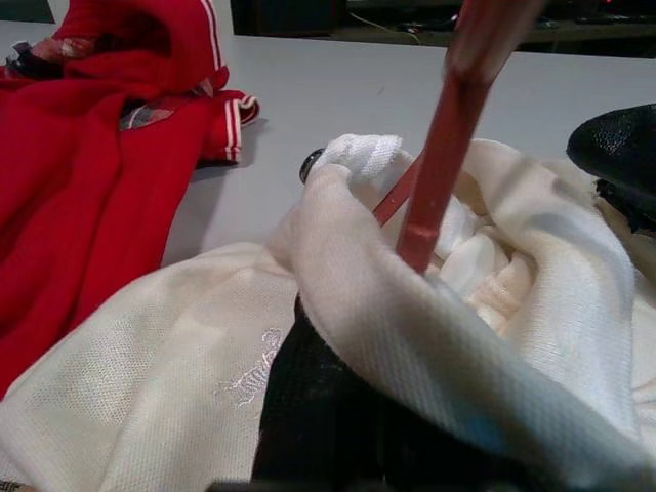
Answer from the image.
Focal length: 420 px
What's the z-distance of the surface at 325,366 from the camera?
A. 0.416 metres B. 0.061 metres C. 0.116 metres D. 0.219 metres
B. 0.061 metres

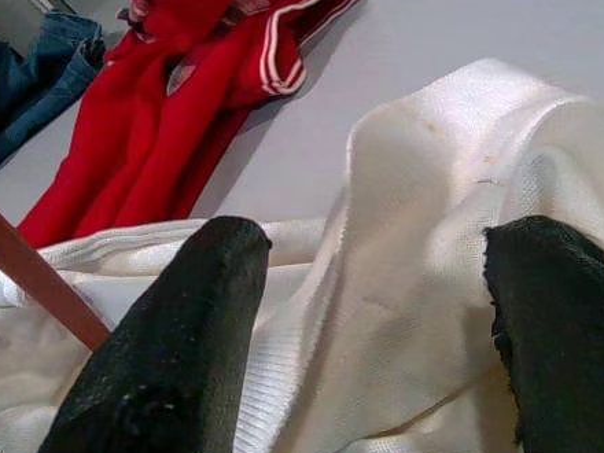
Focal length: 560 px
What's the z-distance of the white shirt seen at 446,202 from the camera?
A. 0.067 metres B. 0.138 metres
B. 0.138 metres

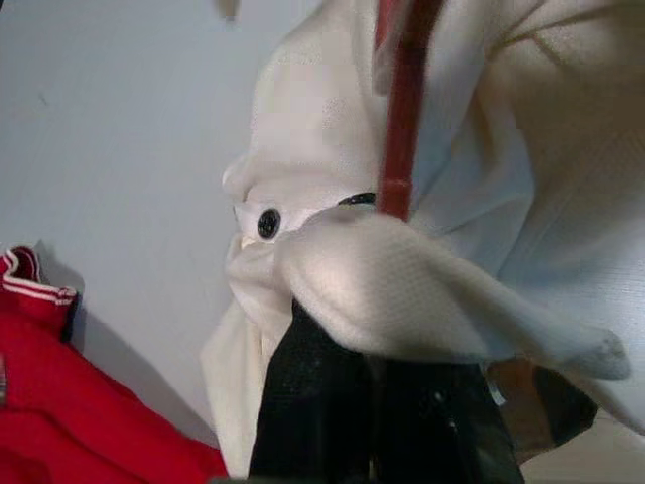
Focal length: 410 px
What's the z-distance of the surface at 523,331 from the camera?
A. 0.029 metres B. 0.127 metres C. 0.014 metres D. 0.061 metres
D. 0.061 metres

